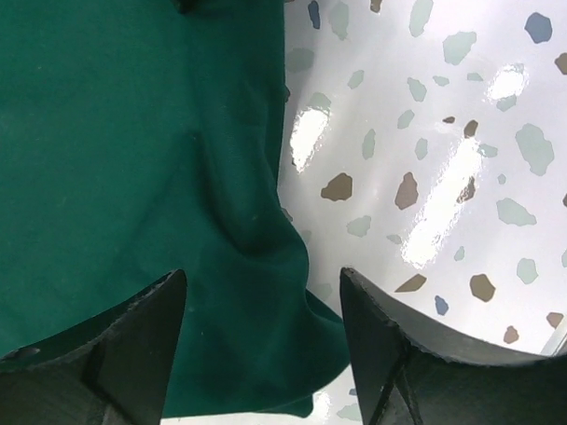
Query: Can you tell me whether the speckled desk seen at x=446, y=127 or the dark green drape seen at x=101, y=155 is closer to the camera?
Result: dark green drape
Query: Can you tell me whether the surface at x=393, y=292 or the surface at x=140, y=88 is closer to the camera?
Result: surface at x=140, y=88
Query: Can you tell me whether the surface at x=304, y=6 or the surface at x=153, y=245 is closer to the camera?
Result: surface at x=153, y=245
